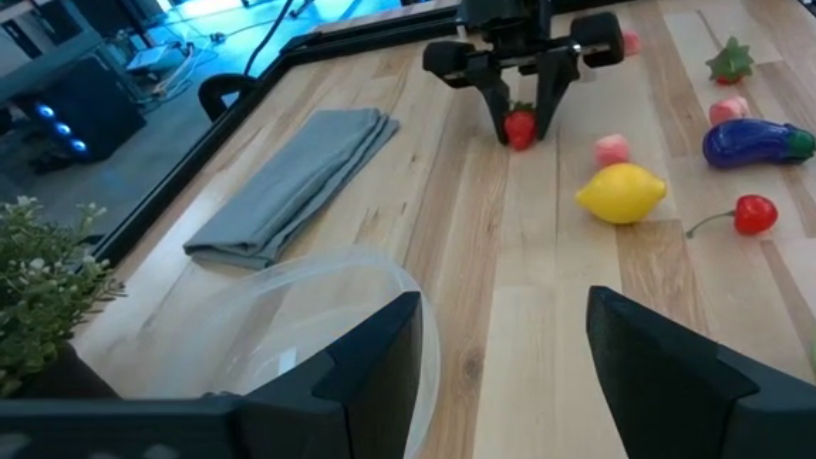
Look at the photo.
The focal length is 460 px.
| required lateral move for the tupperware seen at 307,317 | left |
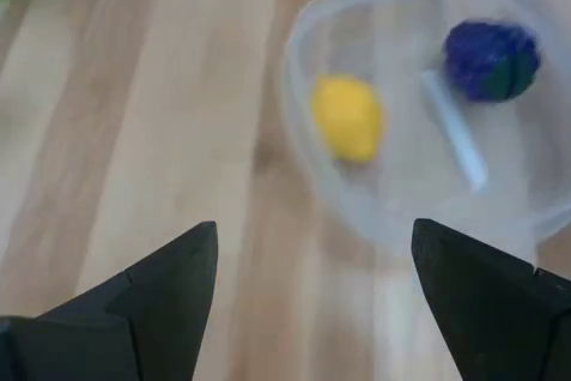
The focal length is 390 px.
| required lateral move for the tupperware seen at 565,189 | right |
